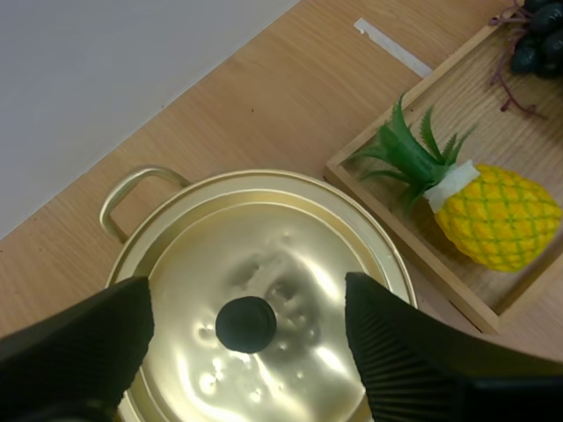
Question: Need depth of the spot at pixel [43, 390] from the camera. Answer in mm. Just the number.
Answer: 68

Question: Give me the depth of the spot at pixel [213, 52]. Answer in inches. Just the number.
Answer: 11.7

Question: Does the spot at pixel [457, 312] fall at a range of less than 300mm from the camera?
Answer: yep

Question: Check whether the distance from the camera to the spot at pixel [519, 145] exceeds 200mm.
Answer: yep

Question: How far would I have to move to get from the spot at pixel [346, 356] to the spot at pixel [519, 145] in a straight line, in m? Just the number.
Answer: 0.211

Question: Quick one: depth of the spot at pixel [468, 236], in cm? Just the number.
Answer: 20.4

